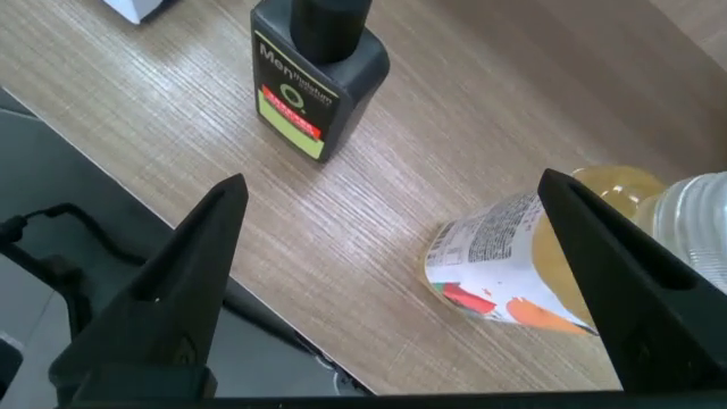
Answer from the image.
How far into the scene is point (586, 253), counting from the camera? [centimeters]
Approximately 9.8 centimeters.

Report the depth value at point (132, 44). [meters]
It's 0.248 meters away.

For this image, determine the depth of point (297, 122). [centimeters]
Close to 22.3 centimeters.

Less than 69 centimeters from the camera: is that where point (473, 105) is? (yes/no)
yes

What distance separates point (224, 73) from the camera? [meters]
0.260 meters or so.

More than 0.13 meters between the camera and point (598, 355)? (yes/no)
yes

